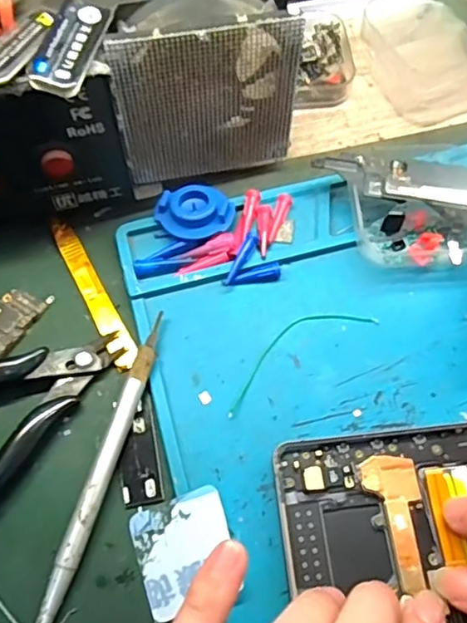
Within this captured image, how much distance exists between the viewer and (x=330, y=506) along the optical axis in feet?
0.747

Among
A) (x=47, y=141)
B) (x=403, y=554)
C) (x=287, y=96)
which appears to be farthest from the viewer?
(x=287, y=96)

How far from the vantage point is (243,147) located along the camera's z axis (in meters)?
0.285

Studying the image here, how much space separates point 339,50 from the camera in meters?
0.336

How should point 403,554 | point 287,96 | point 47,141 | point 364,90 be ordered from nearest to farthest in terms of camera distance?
point 403,554 → point 47,141 → point 287,96 → point 364,90

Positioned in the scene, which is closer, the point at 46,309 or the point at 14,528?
the point at 14,528

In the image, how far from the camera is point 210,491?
0.230 metres

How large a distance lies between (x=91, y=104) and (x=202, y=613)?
18.7 centimetres

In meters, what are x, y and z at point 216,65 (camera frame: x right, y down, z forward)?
(-0.007, -0.101, 0.240)

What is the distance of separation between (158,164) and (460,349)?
0.165 meters

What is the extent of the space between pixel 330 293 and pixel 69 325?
0.121 m

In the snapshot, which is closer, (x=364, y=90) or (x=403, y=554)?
(x=403, y=554)

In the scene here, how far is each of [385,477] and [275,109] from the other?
16.9 centimetres

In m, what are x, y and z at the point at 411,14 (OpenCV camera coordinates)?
(0.107, -0.178, 0.347)

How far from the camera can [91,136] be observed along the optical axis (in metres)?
0.247

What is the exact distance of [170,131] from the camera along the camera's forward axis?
0.871ft

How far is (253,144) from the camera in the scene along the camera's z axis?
286 millimetres

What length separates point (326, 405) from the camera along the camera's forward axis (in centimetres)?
24.8

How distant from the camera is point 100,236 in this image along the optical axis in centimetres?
29.1

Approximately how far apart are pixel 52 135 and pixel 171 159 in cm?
6.1

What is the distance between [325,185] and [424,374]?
4.16 inches

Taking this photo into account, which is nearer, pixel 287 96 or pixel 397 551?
pixel 397 551

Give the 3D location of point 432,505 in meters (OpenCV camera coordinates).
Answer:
(0.077, 0.075, 0.224)
